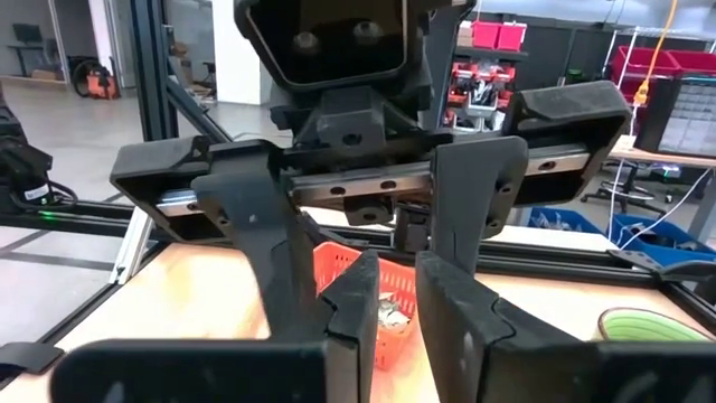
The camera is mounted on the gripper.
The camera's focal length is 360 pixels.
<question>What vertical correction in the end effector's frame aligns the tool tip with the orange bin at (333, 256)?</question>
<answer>16.5 centimeters down</answer>
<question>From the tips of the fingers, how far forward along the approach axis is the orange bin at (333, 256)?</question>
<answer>~30.3 centimeters</answer>
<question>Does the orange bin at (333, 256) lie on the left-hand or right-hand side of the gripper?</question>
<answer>left</answer>
